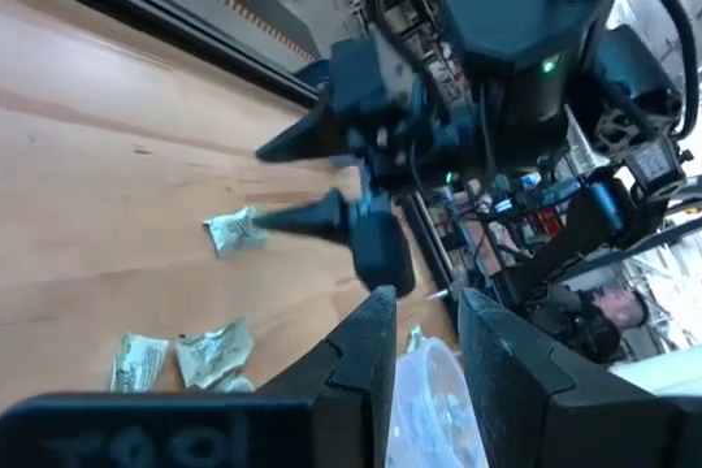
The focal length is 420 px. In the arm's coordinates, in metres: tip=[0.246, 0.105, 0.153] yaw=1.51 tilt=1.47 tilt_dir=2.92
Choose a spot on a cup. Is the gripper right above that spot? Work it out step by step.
Cup: pixel (430, 403)
Spot straight below the gripper: below the image
Error right in the image ≈ 0.153 m
Error up in the image ≈ 0.104 m
Image right, in the arm's axes = (cos(yaw), sin(yaw)) = (cos(1.51), sin(1.51)) = (0.061, 0.998)
Image up, in the arm's axes = (-sin(yaw), cos(yaw)) = (-0.998, 0.061)
Move = error right · image right + error up · image up = 0.153 · (0.061, 0.998) + 0.104 · (-0.998, 0.061) = (-0.094, 0.159) m
Target = tip + move = (0.246, 0.105) + (-0.094, 0.159) = (0.152, 0.264) m
Distance to move = √((-0.094)² + 0.159²) = 0.185 m
Lined up (within 0.02 m)? 0.185 ≥ 0.02, so no
